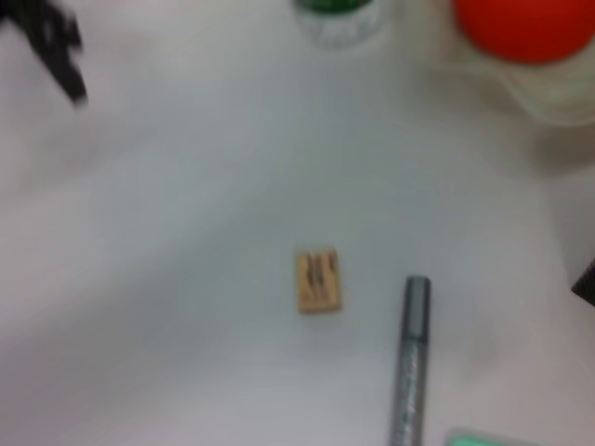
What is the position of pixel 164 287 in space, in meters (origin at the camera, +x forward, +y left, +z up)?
(0.312, 0.077, -0.035)

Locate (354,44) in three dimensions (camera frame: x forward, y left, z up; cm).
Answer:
(36.3, -3.3, 11.6)

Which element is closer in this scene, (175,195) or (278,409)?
(278,409)

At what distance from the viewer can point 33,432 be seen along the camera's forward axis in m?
0.289

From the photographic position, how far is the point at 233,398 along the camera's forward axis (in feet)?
0.927

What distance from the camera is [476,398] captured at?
0.880 ft

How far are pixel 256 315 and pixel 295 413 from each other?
0.177ft

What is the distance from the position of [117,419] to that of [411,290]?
161mm

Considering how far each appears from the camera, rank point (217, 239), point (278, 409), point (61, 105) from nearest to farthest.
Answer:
point (278, 409)
point (217, 239)
point (61, 105)

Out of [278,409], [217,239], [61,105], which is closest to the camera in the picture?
[278,409]

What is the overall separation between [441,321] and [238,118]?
173mm

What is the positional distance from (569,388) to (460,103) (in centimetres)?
16.6

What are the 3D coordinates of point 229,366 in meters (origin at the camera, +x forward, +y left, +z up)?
(0.289, 0.038, -0.073)

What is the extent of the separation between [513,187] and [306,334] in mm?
138

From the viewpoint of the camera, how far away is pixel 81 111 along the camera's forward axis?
373 mm

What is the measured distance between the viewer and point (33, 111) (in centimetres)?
37.9

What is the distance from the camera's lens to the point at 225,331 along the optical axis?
29.7 cm

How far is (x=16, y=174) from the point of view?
0.359 meters

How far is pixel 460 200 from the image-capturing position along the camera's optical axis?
1.014 ft

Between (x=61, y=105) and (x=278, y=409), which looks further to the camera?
(x=61, y=105)

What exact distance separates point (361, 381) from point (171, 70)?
9.30 inches

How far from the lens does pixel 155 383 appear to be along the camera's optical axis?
0.291 m

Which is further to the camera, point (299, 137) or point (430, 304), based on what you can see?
point (299, 137)
